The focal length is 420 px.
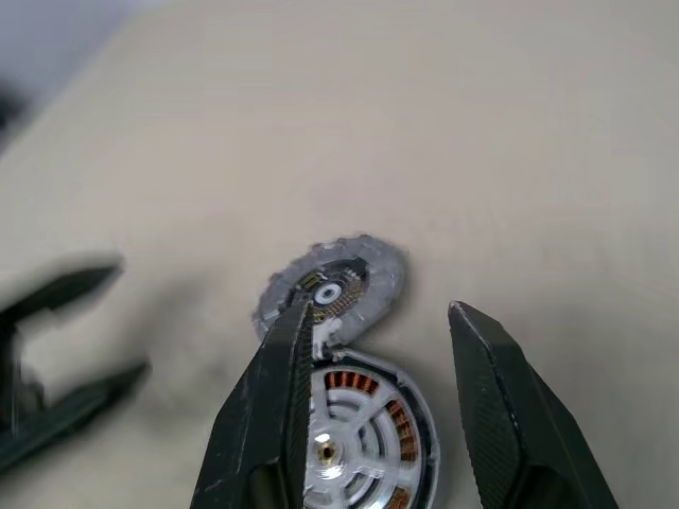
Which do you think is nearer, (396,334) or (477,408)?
(477,408)

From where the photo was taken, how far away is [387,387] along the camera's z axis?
176mm

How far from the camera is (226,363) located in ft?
0.762

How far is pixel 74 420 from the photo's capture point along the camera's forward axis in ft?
0.548

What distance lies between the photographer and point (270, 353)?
3.02 inches

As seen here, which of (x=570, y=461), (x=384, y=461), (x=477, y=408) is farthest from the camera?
(x=384, y=461)

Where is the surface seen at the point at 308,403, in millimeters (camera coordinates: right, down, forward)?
(-5, 29, 79)

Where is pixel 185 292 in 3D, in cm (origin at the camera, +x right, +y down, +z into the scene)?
(-9.9, 2.6, 27.7)

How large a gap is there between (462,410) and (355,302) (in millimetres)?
124

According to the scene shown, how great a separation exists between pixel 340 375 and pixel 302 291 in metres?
0.058

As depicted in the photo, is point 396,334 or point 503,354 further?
point 396,334

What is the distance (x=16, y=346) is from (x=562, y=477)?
0.262 m

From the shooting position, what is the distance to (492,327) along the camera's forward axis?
0.284 ft

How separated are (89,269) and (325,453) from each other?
6.69 inches

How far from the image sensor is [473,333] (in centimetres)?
8.5

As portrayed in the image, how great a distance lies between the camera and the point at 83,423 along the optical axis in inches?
6.73

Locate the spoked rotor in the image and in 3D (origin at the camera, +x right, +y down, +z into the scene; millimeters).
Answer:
[346,428], at (5, 74, 174)

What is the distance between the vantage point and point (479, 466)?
0.078 meters
